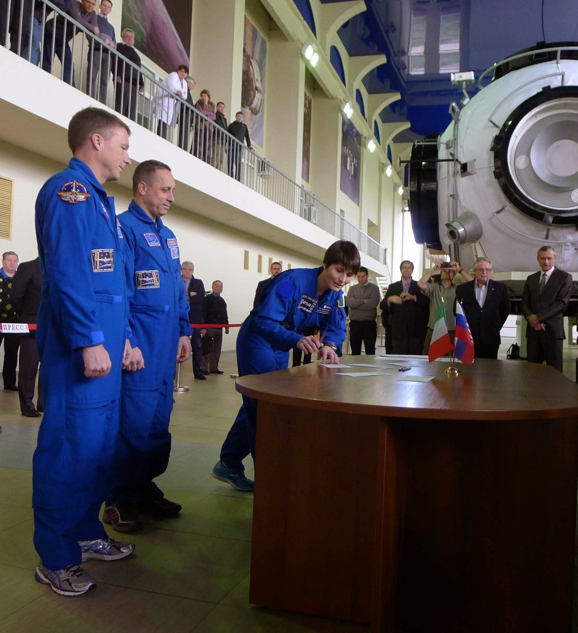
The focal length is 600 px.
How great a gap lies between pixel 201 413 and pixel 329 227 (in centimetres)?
1658

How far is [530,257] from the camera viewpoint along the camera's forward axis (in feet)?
17.6

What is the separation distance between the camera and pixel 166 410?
298 centimetres

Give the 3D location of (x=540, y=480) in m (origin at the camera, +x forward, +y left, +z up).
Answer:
(2.01, -0.85, -0.55)

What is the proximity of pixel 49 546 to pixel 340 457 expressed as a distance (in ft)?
3.64

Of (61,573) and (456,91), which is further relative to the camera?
(456,91)

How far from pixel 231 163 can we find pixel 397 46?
11.3 m

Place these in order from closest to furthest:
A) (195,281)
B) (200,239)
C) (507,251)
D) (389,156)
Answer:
(507,251), (195,281), (200,239), (389,156)

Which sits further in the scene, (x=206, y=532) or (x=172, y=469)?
(x=172, y=469)

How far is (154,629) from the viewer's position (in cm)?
194

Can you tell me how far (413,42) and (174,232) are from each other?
41.7 ft

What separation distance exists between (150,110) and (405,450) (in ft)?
29.9

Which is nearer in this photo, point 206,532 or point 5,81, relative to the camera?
point 206,532

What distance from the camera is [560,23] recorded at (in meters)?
16.8

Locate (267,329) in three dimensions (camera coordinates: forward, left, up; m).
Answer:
(2.92, 0.10, -0.07)

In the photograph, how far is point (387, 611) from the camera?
1797mm

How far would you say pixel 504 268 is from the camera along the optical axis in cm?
561

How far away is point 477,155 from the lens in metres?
5.23

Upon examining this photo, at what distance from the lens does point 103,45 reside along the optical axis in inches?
349

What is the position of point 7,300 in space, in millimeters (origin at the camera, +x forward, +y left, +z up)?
(6094, 2871, 161)

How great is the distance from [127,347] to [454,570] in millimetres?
1560

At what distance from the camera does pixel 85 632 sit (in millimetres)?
1915

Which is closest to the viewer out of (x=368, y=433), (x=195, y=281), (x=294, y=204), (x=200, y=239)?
(x=368, y=433)
